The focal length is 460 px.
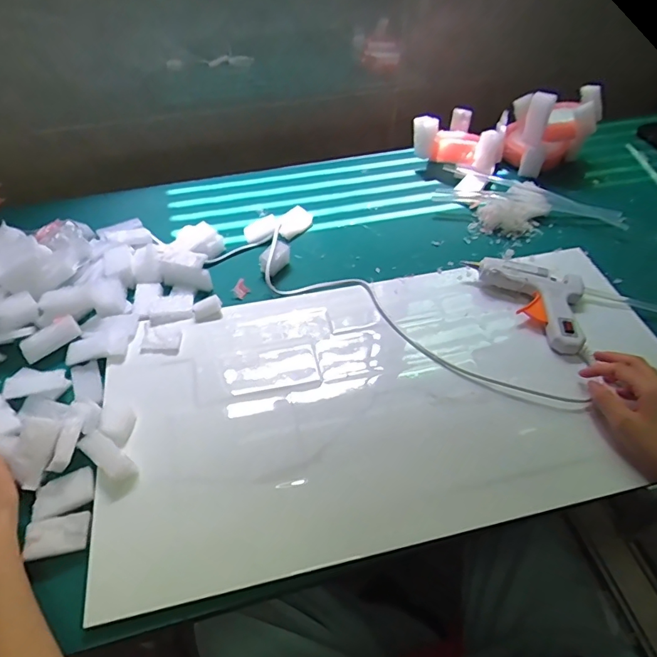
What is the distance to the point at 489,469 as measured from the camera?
1.397ft

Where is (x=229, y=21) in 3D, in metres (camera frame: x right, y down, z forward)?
(-0.151, -0.466, 0.699)

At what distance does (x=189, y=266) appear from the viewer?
1.822ft

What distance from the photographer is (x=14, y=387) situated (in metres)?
0.469

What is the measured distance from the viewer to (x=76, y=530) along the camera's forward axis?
0.384 m

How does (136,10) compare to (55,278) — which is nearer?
(55,278)

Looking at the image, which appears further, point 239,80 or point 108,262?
point 239,80

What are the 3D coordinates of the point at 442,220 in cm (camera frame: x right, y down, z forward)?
(16.4, -15.5, 66.6)

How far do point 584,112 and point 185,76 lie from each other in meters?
0.620

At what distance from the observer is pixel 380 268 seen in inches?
23.68

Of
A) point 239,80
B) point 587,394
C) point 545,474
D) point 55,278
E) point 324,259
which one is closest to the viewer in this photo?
point 545,474

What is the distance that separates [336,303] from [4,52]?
0.614 meters

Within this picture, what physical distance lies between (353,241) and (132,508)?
415 mm

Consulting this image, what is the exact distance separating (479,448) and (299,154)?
68.7cm

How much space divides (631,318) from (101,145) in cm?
84.1

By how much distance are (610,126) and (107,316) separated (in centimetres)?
89.8

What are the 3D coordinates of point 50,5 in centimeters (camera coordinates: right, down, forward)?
(-38.2, -44.3, 63.4)

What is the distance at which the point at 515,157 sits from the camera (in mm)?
743

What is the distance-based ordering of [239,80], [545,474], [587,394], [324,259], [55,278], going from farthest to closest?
[239,80], [324,259], [55,278], [587,394], [545,474]

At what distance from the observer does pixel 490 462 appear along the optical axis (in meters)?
0.430

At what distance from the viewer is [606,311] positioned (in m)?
0.546

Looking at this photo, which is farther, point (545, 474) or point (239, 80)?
point (239, 80)

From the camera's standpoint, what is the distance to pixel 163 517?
15.55 inches
